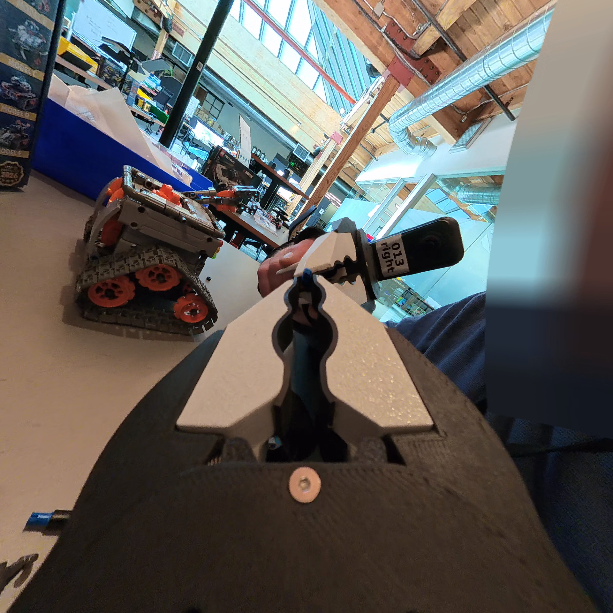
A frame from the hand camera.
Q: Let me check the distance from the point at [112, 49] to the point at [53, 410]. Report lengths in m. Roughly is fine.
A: 3.30 metres
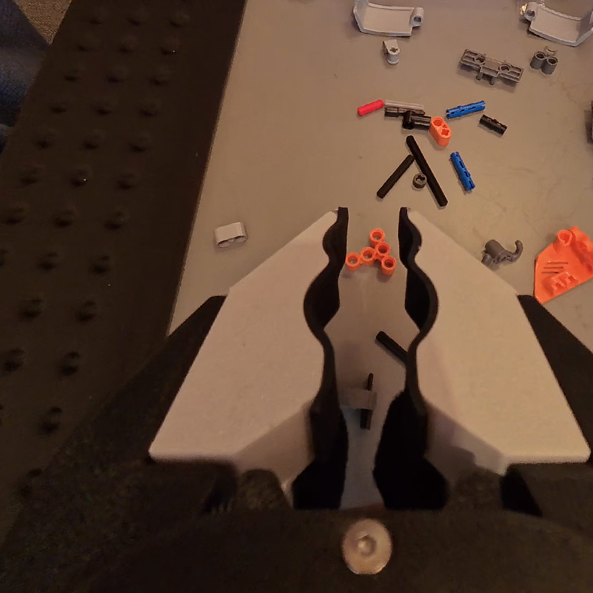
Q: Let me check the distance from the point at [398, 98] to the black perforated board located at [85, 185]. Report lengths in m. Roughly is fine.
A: 0.17 metres
